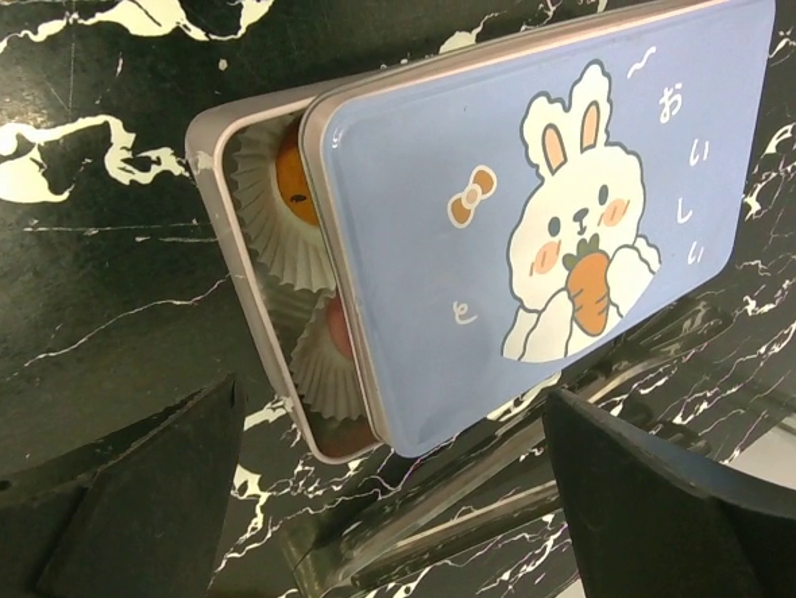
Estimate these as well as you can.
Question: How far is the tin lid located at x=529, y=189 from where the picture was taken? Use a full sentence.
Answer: From where the picture was taken, the tin lid located at x=529, y=189 is about 16.6 cm away.

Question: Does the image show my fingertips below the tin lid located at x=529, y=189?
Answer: Yes.

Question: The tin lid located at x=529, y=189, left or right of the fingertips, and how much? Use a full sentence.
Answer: Measured left/right from the fingertips, the tin lid located at x=529, y=189 sits 4.4 cm to the right.

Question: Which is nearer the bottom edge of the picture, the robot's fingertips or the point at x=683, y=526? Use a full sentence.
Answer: The point at x=683, y=526 is closer to the bottom edge than the robot's fingertips.

